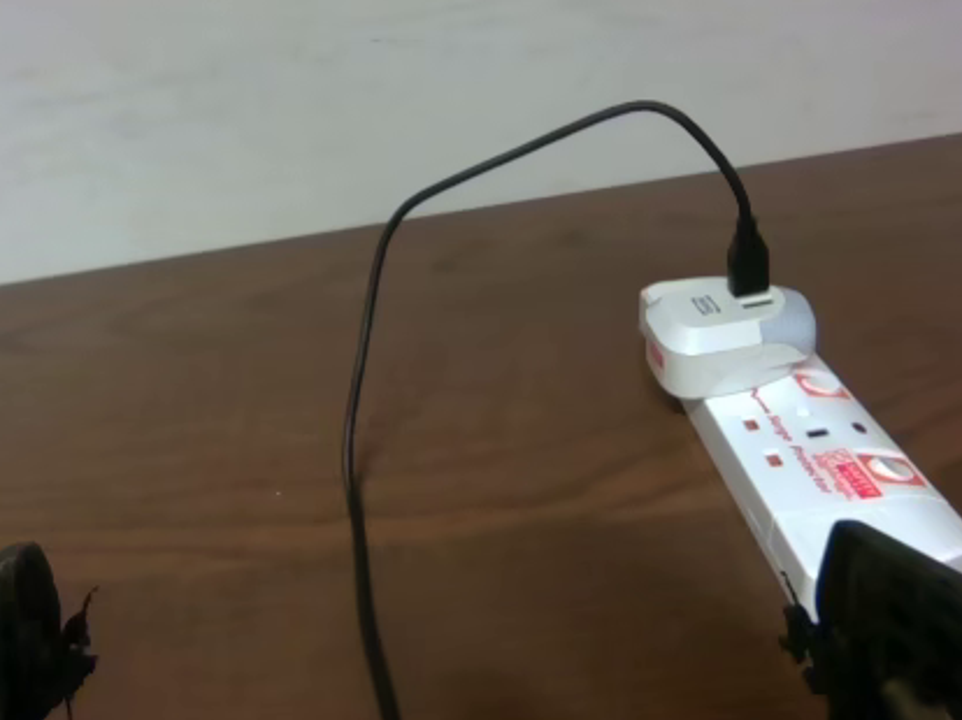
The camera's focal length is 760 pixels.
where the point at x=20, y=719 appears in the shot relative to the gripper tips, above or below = below
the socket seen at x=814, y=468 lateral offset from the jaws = right: 15.1 centimeters
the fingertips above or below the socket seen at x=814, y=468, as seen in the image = below
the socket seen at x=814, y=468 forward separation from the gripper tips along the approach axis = 16.9 centimeters
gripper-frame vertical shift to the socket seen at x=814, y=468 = down: 9.7 centimeters
